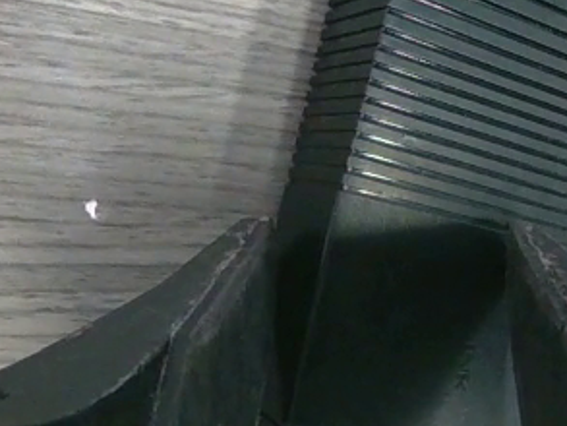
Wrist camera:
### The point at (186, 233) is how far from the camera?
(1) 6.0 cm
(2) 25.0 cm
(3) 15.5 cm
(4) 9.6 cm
3

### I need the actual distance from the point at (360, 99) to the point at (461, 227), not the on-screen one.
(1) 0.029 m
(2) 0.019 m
1

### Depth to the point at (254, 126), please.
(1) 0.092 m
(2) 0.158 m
2

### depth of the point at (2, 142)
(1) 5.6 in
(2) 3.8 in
1

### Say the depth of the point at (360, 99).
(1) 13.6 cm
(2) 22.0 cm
1

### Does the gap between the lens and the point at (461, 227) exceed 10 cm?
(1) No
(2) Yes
2

